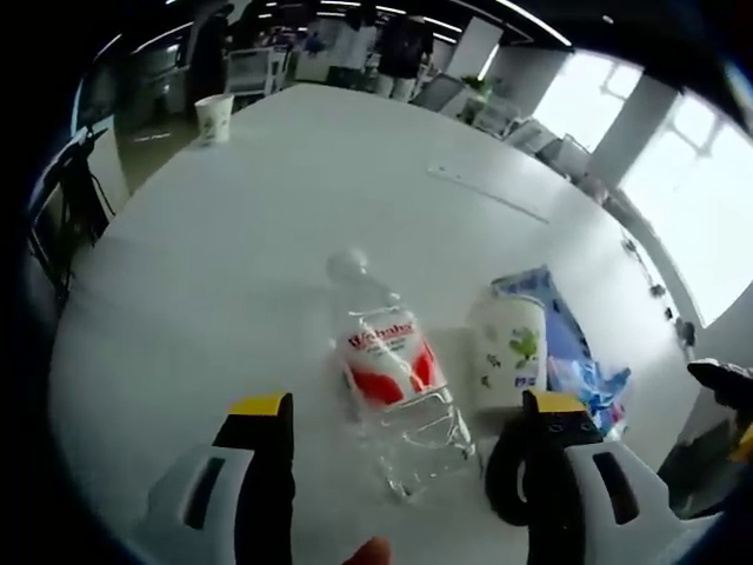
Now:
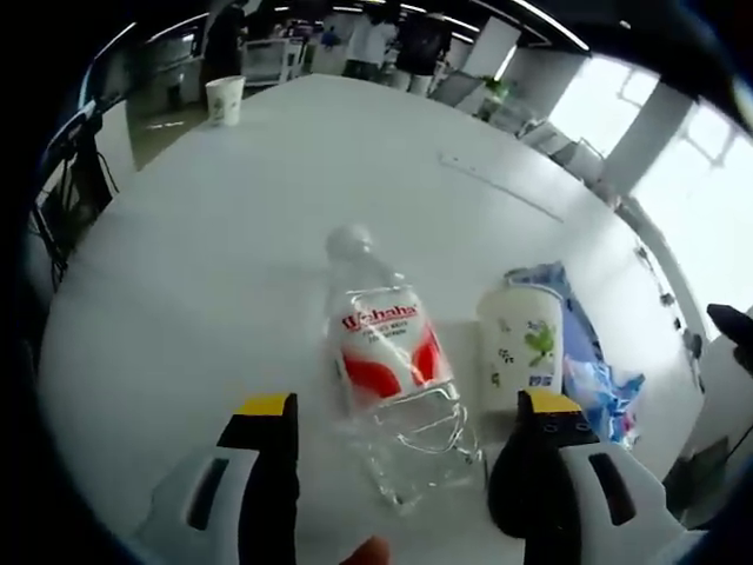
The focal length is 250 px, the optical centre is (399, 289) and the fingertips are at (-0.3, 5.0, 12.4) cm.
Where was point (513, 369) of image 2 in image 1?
[501, 372]
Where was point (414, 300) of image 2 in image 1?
[410, 318]
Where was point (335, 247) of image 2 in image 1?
[335, 270]
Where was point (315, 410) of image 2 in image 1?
[326, 414]
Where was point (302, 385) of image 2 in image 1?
[310, 393]
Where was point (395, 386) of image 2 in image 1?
[398, 393]
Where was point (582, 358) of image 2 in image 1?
[569, 357]
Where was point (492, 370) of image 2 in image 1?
[482, 373]
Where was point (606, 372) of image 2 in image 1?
[592, 368]
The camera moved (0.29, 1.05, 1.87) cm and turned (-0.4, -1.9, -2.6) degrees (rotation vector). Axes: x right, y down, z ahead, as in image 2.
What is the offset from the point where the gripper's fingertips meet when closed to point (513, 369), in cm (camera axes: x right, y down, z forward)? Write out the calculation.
In image 1: (501, 372)
Lens distortion: too large to triangulate
Estimated depth ≈ 13.5 cm
Right of the camera ≈ 6.9 cm
Down from the camera ≈ 4.8 cm
Offset = (right, down, depth) - fingertips = (6.9, 4.8, 13.5) - (-0.3, 5.0, 12.4) = (7.2, -0.2, 1.1) cm
Would closing now pinch that exact spot? no
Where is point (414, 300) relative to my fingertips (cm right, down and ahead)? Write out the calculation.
In image 1: (410, 318)
Lens distortion: small
Corrected for the turn = (410, 318) rotated by (0.4, 1.9, 2.6) degrees = (417, 317)
Disparity in y = 317 - 300 = 17 px
Pixels from centre = 317 - 289 = 28 px
Depth = (focal length · move down - pixels from centre · move ahead) / disparity = (250 · 1.05 - 28 · 1.87) / 17 = (262.5 - 52.36) / 17 = 210.14 / 17 = 12.4 cm
Right of the camera = (x - centre x) · depth / focal length = (414 - 399) · 12.4 / 250 = 0.7 cm
Down from the camera = (y - centre y) · depth / focal length = (300 - 289) · 12.4 / 250 = 0.5 cm
Offset = (right, down, depth) - fingertips = (0.7, 0.5, 12.4) - (-0.3, 5.0, 12.4) = (1.0, -4.5, 0.0) cm
Would closing now pinch that exact spot? no
